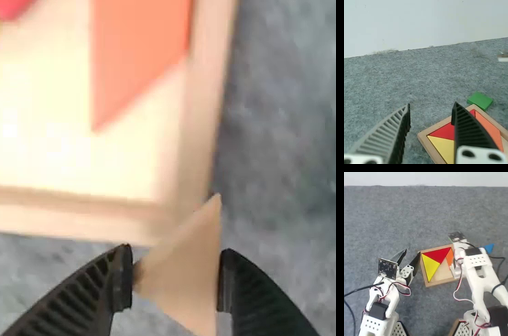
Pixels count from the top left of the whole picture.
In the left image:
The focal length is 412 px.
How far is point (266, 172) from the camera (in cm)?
13.3
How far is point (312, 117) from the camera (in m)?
0.12
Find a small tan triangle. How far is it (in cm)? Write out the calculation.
Pixel: (182, 274)
Edges: (135, 266), (218, 270)
Span in pixels = √((218 − 135)² + (270 − 266)²) = 83 px
Actual span ≈ 2.5 cm
Distance from the camera = focal length × actual span / span in pixels = 412 × 2.5 / 83 = 12.4 cm
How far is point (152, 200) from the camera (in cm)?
13.6
